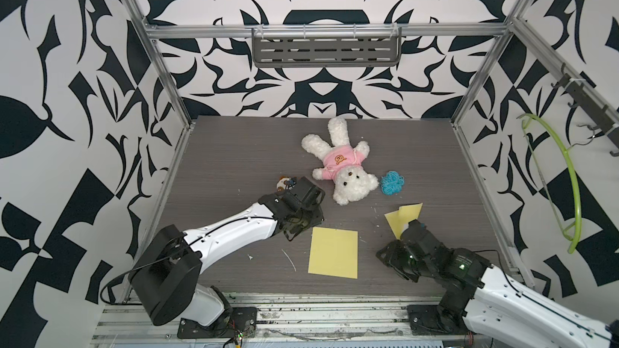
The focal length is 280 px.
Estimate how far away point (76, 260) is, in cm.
69.1
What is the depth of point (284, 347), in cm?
71.8
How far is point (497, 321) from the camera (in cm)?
59.4
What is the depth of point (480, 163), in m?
1.126
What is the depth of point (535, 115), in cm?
84.7
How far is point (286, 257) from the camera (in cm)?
86.3
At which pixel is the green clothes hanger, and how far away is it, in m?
(565, 233), 0.689 m
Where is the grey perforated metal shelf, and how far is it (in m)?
(302, 46), 0.968 m
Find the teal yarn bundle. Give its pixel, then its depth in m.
(392, 184), 1.000 m
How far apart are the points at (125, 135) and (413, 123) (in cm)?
109.4
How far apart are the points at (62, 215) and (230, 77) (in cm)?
67.5
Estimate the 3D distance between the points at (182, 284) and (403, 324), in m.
0.622
